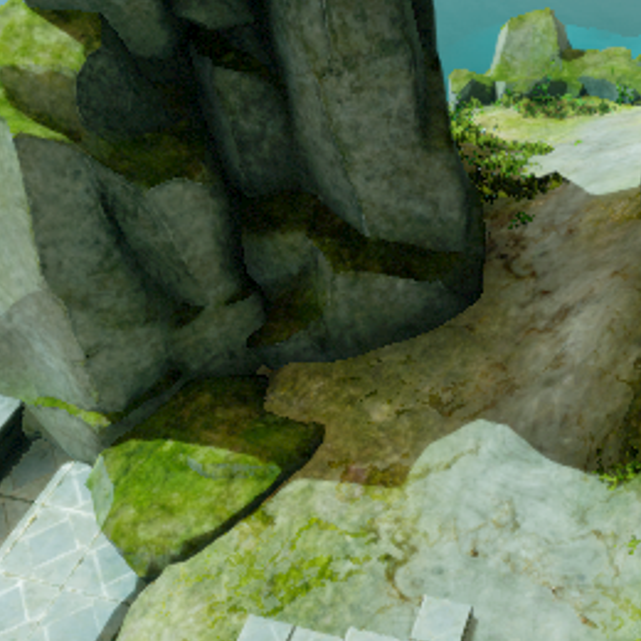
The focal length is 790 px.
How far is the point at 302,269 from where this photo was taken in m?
16.7

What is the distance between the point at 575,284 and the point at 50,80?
982 cm

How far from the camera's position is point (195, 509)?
14180 millimetres

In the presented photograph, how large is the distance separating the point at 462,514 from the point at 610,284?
5.16 m

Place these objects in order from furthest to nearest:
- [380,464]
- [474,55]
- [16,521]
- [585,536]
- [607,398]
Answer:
[474,55] > [16,521] > [380,464] > [607,398] > [585,536]

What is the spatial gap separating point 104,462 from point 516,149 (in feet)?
48.9

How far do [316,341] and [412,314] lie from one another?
202 cm

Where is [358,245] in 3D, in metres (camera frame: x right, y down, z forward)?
(0.86, -1.39, 16.07)

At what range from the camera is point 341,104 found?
15.0 m

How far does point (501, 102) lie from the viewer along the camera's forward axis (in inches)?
1231

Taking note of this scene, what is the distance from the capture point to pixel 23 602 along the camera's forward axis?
47.6 feet

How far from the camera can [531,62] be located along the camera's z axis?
31717 mm

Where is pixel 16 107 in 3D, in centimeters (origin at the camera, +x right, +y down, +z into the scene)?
(-477, -331, 1480)

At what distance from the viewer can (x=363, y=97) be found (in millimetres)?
14976

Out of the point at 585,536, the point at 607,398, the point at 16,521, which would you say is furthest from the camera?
the point at 16,521

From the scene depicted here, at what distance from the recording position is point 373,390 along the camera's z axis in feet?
51.3

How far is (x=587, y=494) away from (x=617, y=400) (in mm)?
1711

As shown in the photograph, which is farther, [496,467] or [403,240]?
[403,240]

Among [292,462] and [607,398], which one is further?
[292,462]

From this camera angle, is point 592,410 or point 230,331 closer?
point 592,410

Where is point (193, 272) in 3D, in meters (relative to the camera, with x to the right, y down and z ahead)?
(-2.26, -0.78, 16.04)

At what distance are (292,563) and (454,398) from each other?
4.45 meters

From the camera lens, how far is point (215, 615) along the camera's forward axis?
12.7 m
